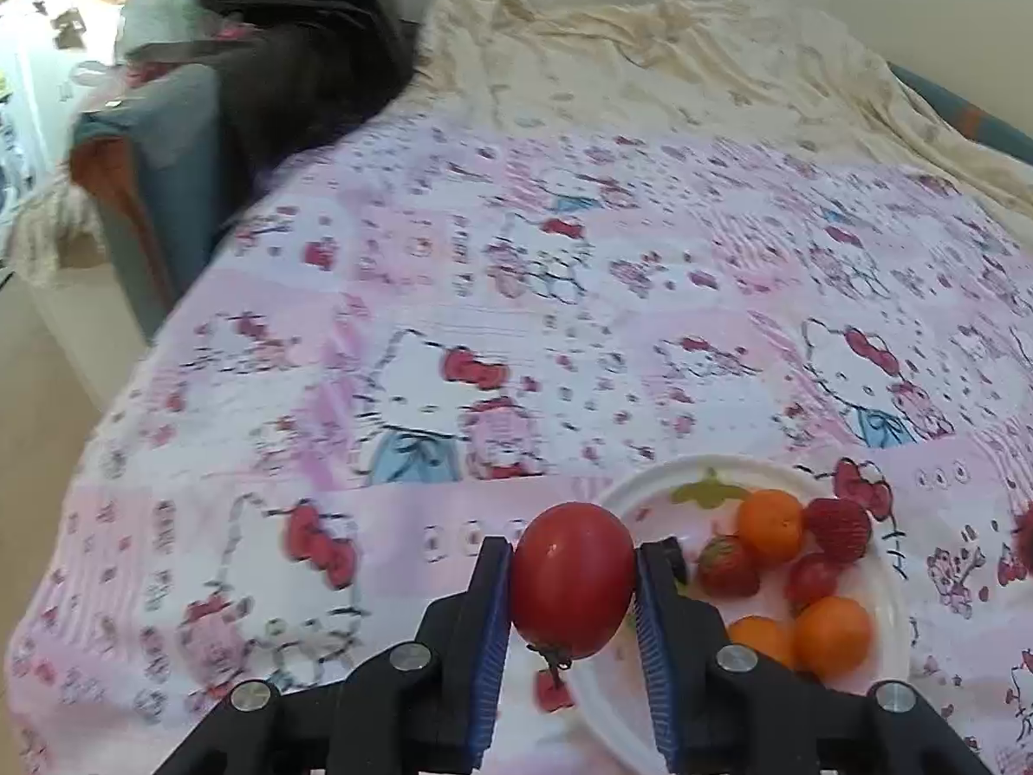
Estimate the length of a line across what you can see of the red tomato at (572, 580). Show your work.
Actual span ≈ 3.6 cm
Edges: (564, 659), (581, 502)
Span in the image = √((581 − 564)² + (659 − 502)²) = 158 px
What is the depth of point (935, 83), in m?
0.899
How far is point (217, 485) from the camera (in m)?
0.241
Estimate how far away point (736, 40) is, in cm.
105.5
